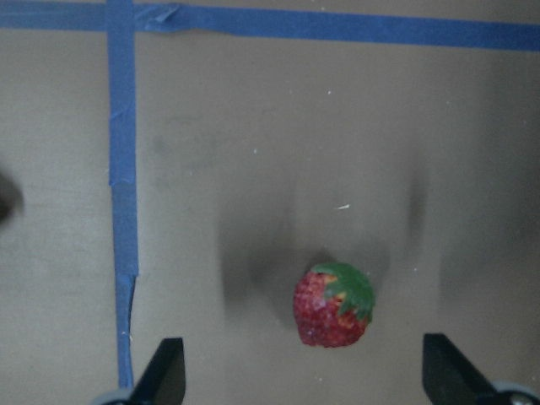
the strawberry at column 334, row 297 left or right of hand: right
